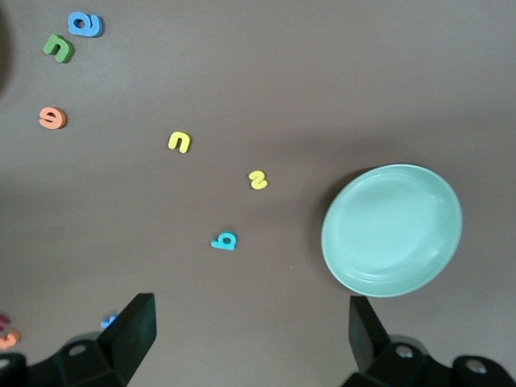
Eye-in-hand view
| lens-to-blue plate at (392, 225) distance (cm) | 47.7 |
| sideways move to the blue plate (cm; positive means left) | -17.9 |
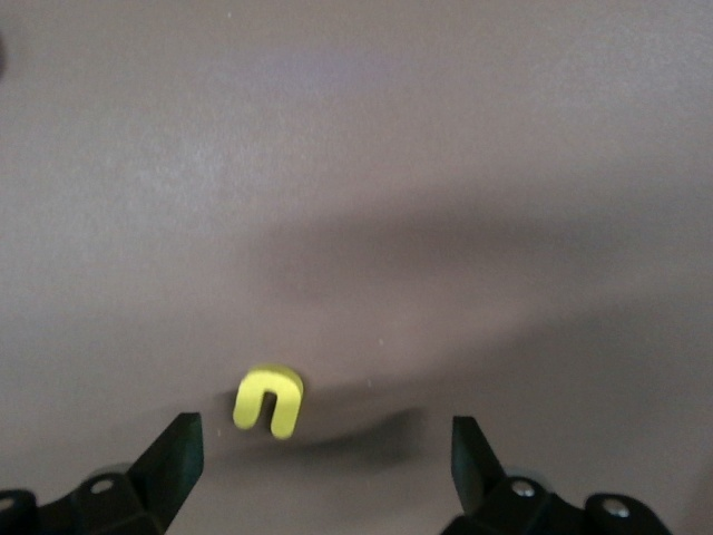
| lens-to-yellow letter distance (cm) | 15.7 |
| sideways move to the yellow letter (cm; positive means left) | 1.8 |
